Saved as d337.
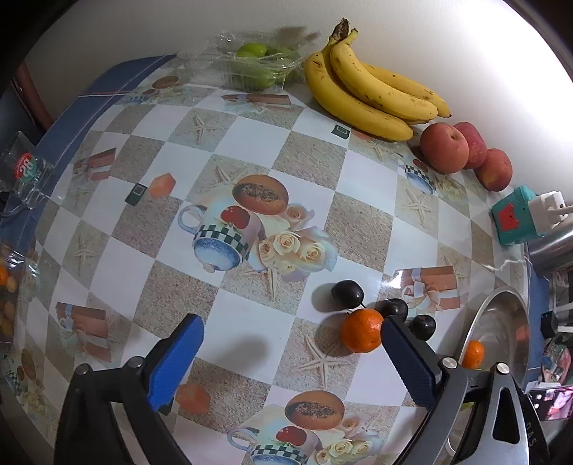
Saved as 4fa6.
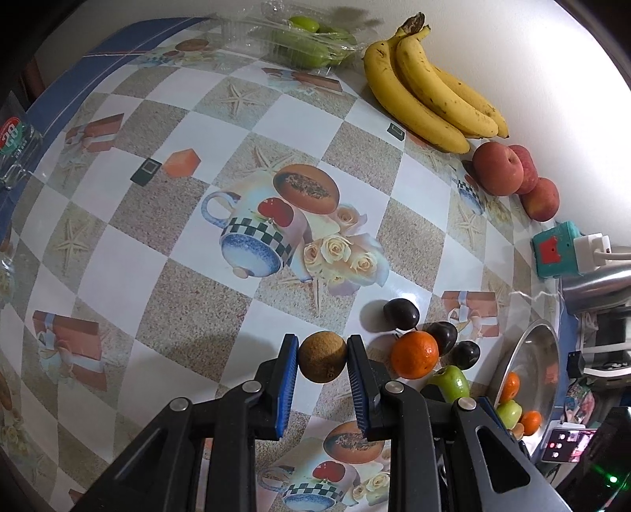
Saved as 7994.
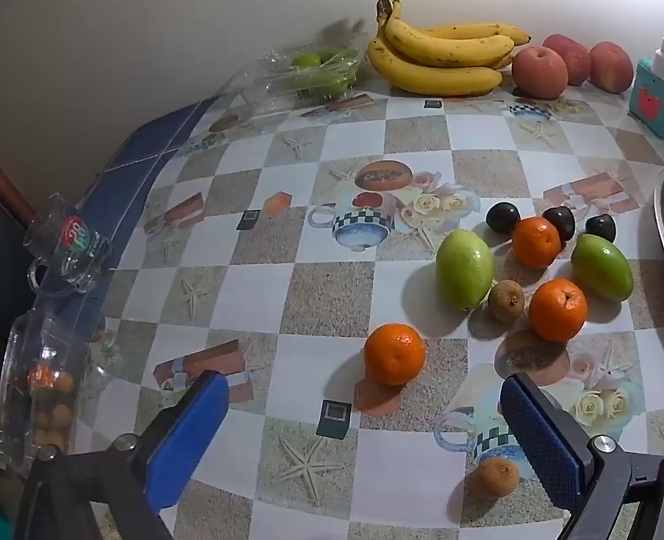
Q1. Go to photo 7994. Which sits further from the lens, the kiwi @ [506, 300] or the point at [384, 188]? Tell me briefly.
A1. The point at [384, 188] is more distant.

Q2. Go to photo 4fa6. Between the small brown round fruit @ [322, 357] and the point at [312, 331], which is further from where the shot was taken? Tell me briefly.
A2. The point at [312, 331] is the farther one.

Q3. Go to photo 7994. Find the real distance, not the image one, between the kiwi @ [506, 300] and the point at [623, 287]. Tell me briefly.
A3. They're about 9.0 centimeters apart.

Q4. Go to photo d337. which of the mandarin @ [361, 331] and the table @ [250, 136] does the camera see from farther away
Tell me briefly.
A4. The table, by depth.

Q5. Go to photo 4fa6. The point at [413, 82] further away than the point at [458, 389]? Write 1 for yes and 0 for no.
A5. 1

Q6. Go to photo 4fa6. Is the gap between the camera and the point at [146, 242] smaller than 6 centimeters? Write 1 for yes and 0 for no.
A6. 0

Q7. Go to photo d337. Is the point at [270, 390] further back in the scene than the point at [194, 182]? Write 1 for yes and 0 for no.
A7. 0

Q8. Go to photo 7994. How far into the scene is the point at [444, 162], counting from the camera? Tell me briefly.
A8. 27.6 centimeters, roughly.

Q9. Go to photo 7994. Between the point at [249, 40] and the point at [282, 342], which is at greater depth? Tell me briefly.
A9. That would be the point at [249, 40].

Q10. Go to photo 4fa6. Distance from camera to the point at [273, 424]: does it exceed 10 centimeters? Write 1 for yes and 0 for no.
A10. 0

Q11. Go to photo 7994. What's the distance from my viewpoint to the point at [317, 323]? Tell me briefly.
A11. It's 22.9 centimeters away.

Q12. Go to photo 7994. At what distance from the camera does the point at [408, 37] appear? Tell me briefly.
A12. Depth: 30.8 centimeters.

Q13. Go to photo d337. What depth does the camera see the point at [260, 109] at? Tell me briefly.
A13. About 22.5 centimeters from the camera.

